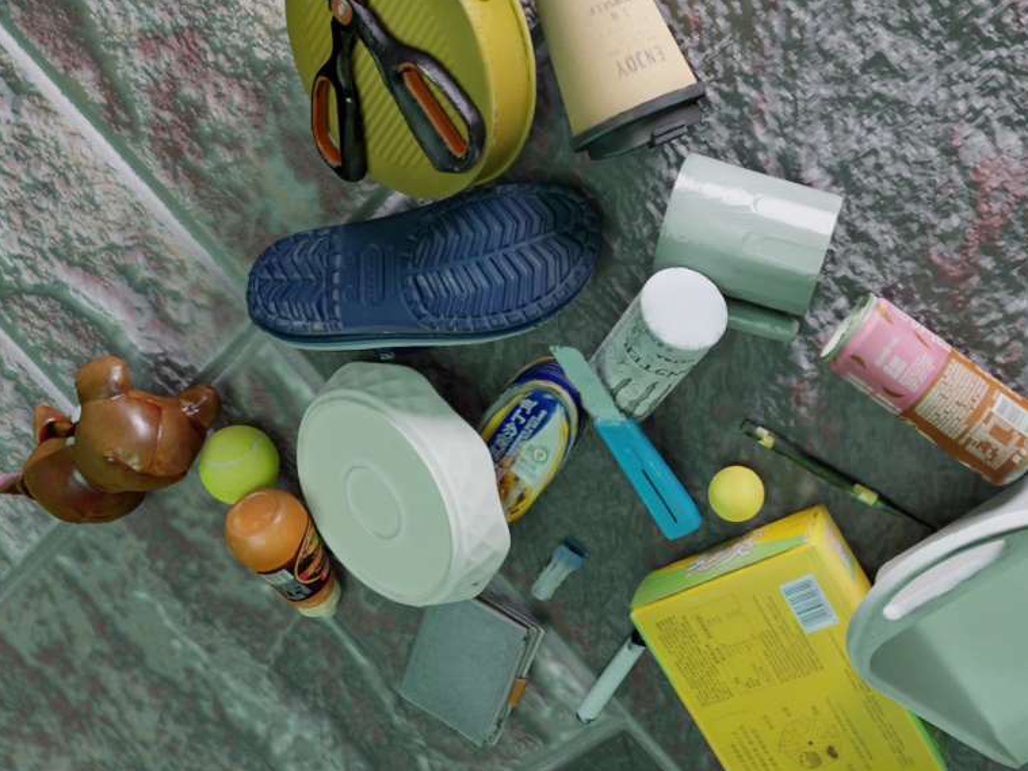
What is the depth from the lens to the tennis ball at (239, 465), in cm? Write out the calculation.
Edges: (198, 465), (280, 465)
True size across the line of sight ≈ 6.8 cm
Apparent size = 280 − 198 = 82 px
Focal length ≈ 1240 px
Distance = focal length × true size ÷ apparent size = 1240 × 6.8 ÷ 82 = 102.8 cm
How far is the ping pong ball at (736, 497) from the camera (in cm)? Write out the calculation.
Edges: (736, 465), (736, 523)
True size across the line of sight ≈ 4.2 cm
Apparent size = 523 − 465 = 58 px
Distance = focal length × true size ÷ apparent size = 1240 × 4.2 ÷ 58 = 89.8 cm
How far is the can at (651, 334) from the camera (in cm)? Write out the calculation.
Edges: (713, 282), (611, 394)
True size across the line of sight ≈ 10.2 cm
Apparent size = √((713 − 611)² + (394 − 282)²) = 151 px
Distance = focal length × true size ÷ apparent size = 1240 × 10.2 ÷ 151 = 83.8 cm
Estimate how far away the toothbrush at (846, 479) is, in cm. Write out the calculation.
Edges: (741, 422), (930, 531)
True size across the line of sight ≈ 15.7 cm
Apparent size = √((930 − 741)² + (531 − 422)²) = 218 px
Distance = focal length × true size ÷ apparent size = 1240 × 15.7 ÷ 218 = 89.3 cm
